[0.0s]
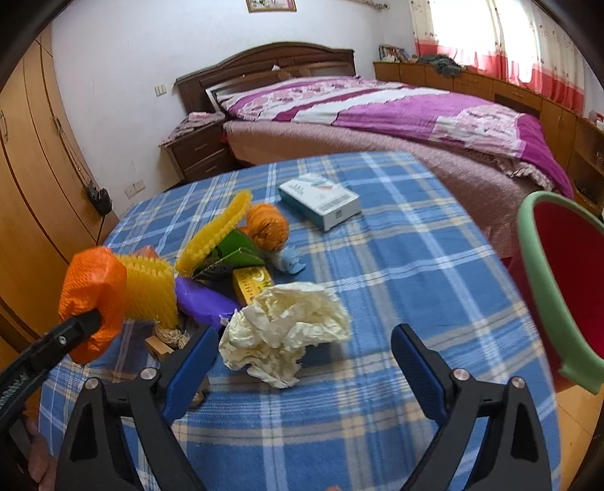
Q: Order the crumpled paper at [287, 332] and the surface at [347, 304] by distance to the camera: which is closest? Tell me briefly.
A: The crumpled paper at [287, 332], it seems.
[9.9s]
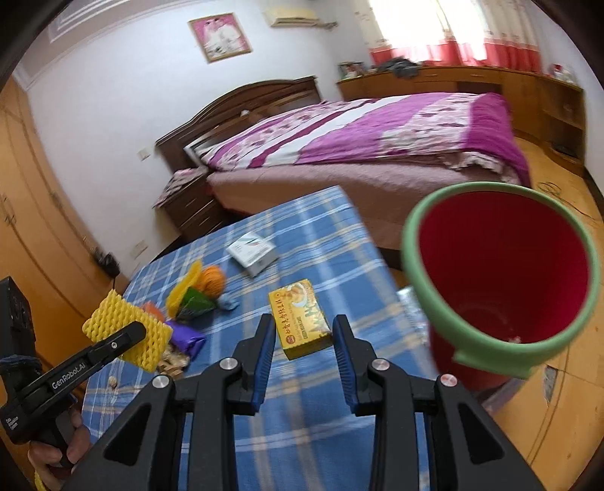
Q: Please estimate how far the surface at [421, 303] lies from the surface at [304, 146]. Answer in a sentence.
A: I get 98.9 cm.
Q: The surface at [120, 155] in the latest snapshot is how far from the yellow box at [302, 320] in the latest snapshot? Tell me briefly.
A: Straight line: 216.0 cm.
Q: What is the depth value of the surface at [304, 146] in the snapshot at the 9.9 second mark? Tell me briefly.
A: 98.5 cm from the camera.
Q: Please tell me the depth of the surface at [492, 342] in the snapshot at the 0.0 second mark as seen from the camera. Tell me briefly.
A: Looks like 11.5 cm.
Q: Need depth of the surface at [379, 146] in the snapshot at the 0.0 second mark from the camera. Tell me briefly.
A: Estimated at 65.9 cm.
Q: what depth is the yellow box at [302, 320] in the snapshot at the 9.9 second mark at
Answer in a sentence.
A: It's 12.1 cm away.
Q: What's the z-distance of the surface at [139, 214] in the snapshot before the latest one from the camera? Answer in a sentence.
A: Its depth is about 36.1 cm.
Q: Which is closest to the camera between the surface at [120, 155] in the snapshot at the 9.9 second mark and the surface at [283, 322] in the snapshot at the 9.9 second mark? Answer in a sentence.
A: The surface at [283, 322] in the snapshot at the 9.9 second mark is nearer the lens.
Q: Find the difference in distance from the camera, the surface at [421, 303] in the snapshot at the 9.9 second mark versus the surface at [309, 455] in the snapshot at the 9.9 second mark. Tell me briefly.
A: About 5.3 cm.
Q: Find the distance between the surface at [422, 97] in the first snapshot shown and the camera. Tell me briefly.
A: 105.2 cm from the camera.
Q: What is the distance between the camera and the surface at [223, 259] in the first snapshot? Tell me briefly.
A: 16.6 cm from the camera.
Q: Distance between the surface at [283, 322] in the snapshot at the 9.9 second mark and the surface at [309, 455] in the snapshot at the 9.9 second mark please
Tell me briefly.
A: 11.8 cm
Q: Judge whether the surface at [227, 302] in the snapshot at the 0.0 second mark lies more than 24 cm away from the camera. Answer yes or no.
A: no
